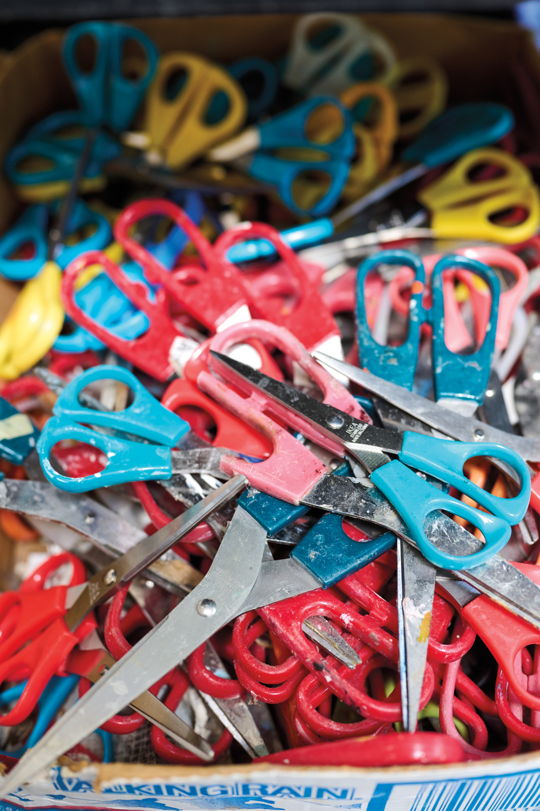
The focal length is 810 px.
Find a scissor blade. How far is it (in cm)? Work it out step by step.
Position in the image: (413, 627)
Endpoints: (411, 731), (414, 549)
Apparent size = √((414 − 411)² + (731 − 549)²) = 182 px
Actual size ≈ 6.5 cm
Distance from the camera = focal length × actual size ÷ apparent size = 810 × 6.5 ÷ 182 = 28.9 cm
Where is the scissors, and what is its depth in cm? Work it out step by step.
Position in the image: (380, 477)
Endpoints: (198, 382), (512, 523)
Apparent size = √((512 − 198)² + (523 − 382)²) = 344 px
Actual size ≈ 13.2 cm
Distance from the camera = focal length × actual size ÷ apparent size = 810 × 13.2 ÷ 344 = 31.1 cm
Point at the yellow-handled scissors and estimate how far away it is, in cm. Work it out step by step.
Position in the image: (189, 110)
Endpoints: (148, 159), (224, 70)
Apparent size = √((224 − 148)² + (159 − 70)²) = 117 px
Actual size ≈ 6.7 cm
Distance from the camera = focal length × actual size ÷ apparent size = 810 × 6.7 ÷ 117 = 46.4 cm
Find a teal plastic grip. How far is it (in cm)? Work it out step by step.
Position in the image: (449, 363)
Endpoints: (460, 398), (462, 257)
Apparent size = √((462 − 460)² + (398 − 257)²) = 141 px
Actual size ≈ 6.1 cm
Distance from the camera = focal length × actual size ÷ apparent size = 810 × 6.1 ÷ 141 = 35.0 cm
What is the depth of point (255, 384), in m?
0.33
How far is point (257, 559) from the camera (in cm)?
30.3
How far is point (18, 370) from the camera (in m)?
0.39
